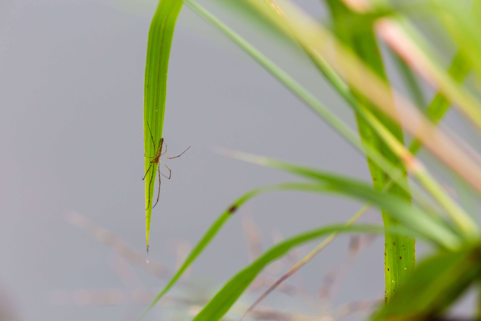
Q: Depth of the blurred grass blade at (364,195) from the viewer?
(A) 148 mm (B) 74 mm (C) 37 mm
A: (A) 148 mm
